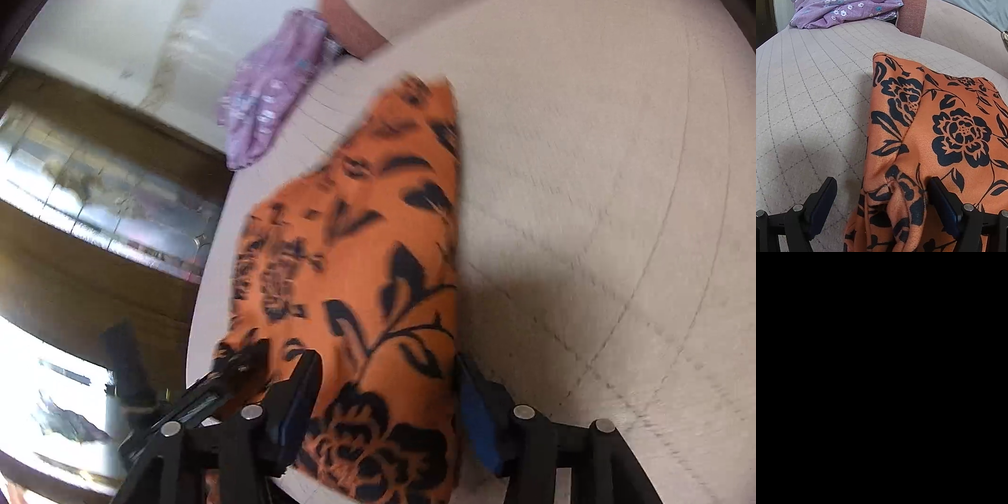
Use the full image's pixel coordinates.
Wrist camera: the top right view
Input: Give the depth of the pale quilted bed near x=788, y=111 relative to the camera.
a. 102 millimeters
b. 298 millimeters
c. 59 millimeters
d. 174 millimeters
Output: d.
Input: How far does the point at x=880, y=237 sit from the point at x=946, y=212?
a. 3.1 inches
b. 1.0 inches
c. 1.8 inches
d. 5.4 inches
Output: c.
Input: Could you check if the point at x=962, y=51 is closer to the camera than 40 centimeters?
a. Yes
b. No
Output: b.
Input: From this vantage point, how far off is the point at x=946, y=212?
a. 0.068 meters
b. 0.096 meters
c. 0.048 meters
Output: a.
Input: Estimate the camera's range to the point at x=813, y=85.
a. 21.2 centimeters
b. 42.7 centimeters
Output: a.
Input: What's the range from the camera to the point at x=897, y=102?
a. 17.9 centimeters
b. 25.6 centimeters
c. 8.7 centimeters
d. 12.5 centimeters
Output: d.
